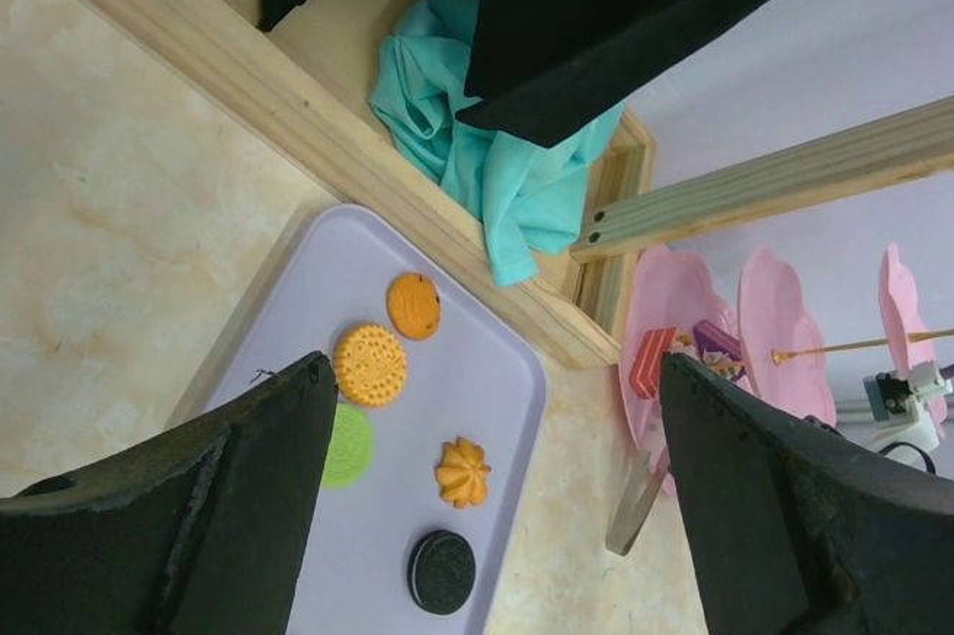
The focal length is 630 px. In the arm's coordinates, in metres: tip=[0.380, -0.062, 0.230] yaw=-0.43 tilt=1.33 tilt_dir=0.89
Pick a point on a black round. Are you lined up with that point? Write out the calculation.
Black round: pixel (441, 561)
Going straight down, the gripper lands at: (167, 437)
Error right in the image ≈ 0.162 m
Error up in the image ≈ -0.059 m
Image right, in the arm's axes = (cos(yaw), sin(yaw)) = (cos(-0.43), sin(-0.43)) = (0.909, -0.417)
Image up, in the arm's axes = (-sin(yaw), cos(yaw)) = (0.417, 0.909)
Move = error right · image right + error up · image up = 0.162 · (0.909, -0.417) + (-0.059) · (0.417, 0.909) = (0.123, -0.121) m
Target = tip + move = (0.380, -0.062) + (0.123, -0.121) = (0.503, -0.183) m
Length of the move = √(0.123² + (-0.121)²) = 0.173 m
Lined up (within 0.02 m)? 0.173 ≥ 0.02, so no
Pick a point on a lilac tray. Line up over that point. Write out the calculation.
Lilac tray: pixel (474, 388)
Going straight down, the gripper lands at: (167, 437)
Error right in the image ≈ 0.193 m
Error up in the image ≈ 0.050 m
Image right, in the arm's axes = (cos(yaw), sin(yaw)) = (cos(-0.43), sin(-0.43)) = (0.909, -0.417)
Image up, in the arm's axes = (-sin(yaw), cos(yaw)) = (0.417, 0.909)
Move = error right · image right + error up · image up = 0.193 · (0.909, -0.417) + 0.050 · (0.417, 0.909) = (0.196, -0.035) m
Target = tip + move = (0.380, -0.062) + (0.196, -0.035) = (0.576, -0.097) m
Length of the move = √(0.196² + (-0.035)²) = 0.199 m
Already lined up (within 0.02 m)? 0.199 ≥ 0.02, so no
